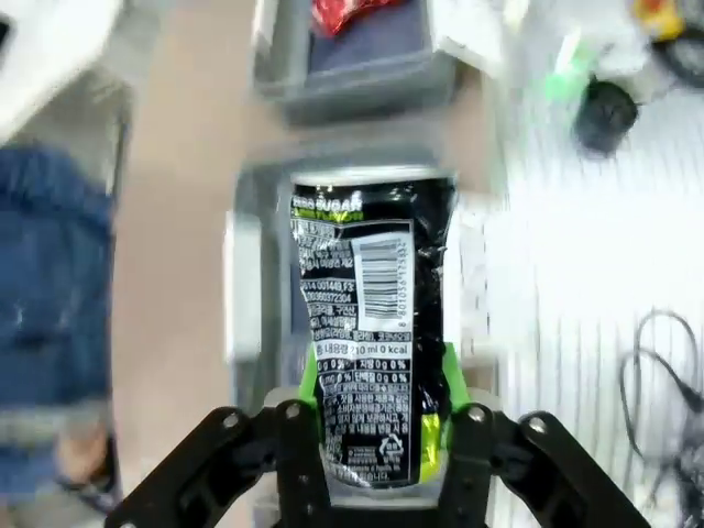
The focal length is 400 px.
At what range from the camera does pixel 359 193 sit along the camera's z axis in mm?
107

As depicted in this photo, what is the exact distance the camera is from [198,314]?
1.705 feet

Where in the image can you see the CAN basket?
(352, 77)

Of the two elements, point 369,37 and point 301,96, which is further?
point 369,37

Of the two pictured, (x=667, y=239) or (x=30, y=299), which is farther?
(x=30, y=299)

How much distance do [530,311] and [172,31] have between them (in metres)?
0.81

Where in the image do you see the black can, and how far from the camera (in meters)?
[373,342], 0.117 meters

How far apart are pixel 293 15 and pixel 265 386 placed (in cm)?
50.7

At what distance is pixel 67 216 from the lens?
23.53 inches

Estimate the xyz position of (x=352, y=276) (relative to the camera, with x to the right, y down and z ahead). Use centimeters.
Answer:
(0.0, 0.2, 11.3)

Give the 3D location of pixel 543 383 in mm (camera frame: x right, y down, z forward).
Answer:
(268, 159, 499)

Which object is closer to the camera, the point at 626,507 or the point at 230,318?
the point at 626,507

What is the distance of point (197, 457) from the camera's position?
0.09 meters

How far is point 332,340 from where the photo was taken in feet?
0.39

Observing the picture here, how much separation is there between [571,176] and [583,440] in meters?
0.38

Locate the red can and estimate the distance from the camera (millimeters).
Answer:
[347,14], 477 millimeters

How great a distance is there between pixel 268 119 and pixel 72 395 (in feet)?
1.95

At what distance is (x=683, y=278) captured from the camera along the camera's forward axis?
435 mm

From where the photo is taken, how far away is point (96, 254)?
2.064 ft

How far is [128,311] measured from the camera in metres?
0.57
